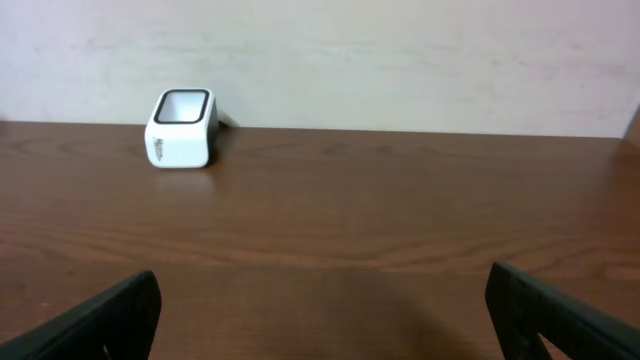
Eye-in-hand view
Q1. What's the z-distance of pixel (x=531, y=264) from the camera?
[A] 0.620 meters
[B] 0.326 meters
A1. B

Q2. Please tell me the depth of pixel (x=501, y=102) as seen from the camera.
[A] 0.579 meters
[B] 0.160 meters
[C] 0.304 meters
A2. A

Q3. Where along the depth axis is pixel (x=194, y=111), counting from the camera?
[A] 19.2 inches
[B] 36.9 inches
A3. A

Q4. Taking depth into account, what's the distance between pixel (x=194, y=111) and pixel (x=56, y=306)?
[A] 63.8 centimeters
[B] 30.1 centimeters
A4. B

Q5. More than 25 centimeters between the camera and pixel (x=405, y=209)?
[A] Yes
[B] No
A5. A

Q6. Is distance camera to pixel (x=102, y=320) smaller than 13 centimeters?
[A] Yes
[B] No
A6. A

